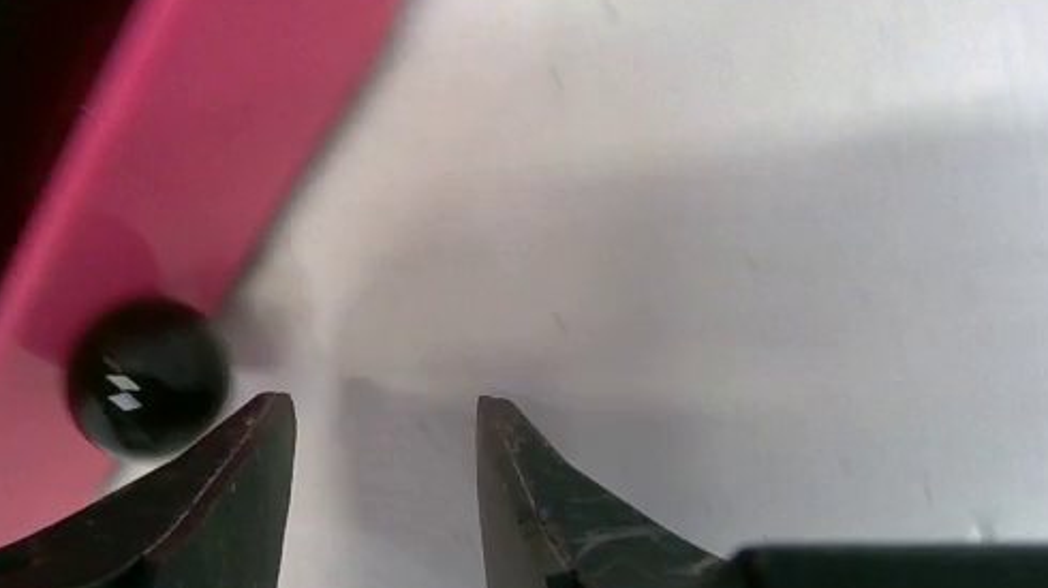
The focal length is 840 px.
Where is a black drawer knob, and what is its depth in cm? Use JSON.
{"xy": [146, 379], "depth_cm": 14.0}
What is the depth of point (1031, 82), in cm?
10.7
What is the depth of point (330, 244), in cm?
16.8
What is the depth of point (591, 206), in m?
0.139
